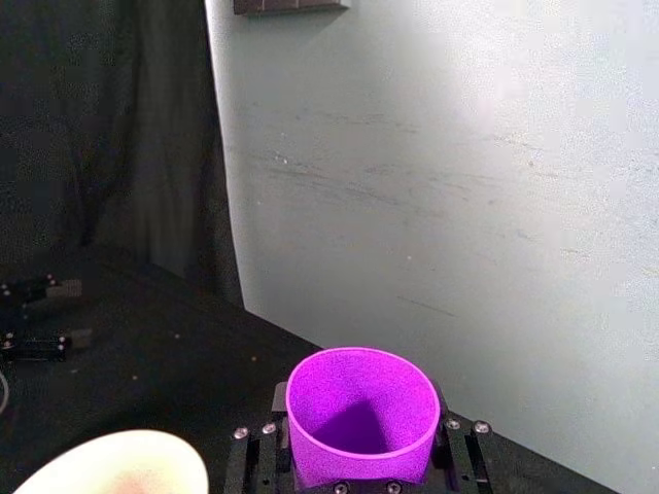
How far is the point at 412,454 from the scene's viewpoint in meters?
0.118

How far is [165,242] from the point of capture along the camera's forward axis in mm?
987

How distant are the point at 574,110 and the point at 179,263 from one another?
87.4cm

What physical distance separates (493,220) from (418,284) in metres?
0.195

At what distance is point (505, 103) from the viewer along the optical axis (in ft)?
2.020

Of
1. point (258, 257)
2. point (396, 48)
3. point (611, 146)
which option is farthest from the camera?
point (258, 257)

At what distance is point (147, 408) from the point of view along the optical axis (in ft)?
1.509

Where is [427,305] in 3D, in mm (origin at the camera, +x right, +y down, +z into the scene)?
(194, 113, 795)

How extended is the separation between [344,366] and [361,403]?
0.68 inches

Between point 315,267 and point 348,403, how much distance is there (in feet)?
2.583

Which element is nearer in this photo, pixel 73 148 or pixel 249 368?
pixel 249 368

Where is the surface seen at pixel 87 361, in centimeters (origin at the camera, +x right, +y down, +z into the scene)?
(-31.4, 14.9, 52.3)

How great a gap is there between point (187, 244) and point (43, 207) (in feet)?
1.006

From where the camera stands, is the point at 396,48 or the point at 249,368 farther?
the point at 396,48

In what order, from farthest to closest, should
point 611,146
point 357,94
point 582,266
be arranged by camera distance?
point 357,94 → point 582,266 → point 611,146

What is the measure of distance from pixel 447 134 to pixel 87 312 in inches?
25.55

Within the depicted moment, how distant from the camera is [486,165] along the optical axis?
2.155 feet

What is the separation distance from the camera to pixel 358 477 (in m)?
0.116

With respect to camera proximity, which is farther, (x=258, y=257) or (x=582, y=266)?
(x=258, y=257)

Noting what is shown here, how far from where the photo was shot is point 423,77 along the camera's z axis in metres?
0.679

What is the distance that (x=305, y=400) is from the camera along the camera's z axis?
155 millimetres

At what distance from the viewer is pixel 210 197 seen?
0.944m

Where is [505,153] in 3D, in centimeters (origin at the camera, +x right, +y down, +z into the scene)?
(27.8, -14.8, 63.6)
